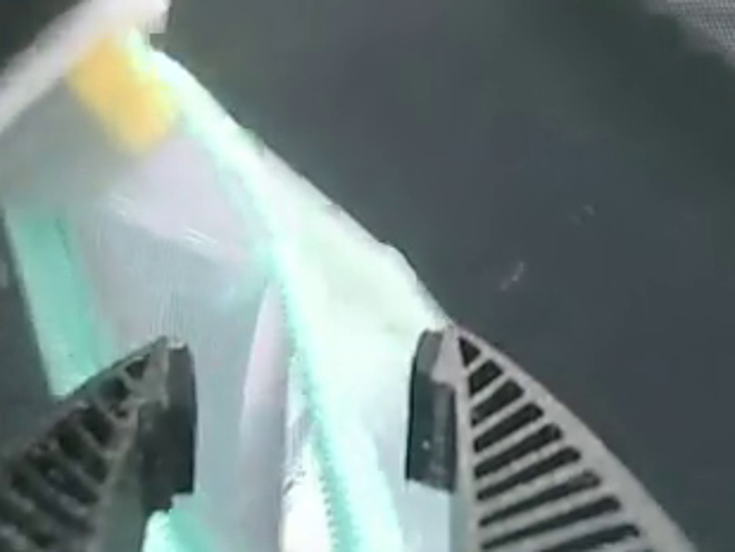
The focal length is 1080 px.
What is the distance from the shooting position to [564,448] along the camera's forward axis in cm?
11.1

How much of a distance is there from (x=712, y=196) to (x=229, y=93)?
213mm

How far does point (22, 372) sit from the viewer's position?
308 millimetres

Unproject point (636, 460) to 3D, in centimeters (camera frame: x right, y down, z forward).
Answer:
(8.9, 6.1, 37.3)

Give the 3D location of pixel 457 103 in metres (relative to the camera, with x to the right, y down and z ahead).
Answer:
(0.038, -0.072, 0.451)

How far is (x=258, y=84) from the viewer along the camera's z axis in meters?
0.415

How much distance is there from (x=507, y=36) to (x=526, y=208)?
0.340ft

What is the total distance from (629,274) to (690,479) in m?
0.085

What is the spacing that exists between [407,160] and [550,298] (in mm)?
76

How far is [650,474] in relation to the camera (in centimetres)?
37.1

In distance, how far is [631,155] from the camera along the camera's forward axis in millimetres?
471

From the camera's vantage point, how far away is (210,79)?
407 millimetres

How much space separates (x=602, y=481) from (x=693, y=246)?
362 mm

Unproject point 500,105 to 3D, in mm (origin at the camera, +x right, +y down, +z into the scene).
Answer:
(56, -72, 460)

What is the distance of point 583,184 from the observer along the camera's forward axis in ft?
1.470

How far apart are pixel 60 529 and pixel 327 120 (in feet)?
1.083

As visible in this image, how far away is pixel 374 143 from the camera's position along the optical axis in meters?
0.419

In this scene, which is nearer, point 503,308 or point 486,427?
point 486,427

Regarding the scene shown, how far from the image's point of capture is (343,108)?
42.4cm
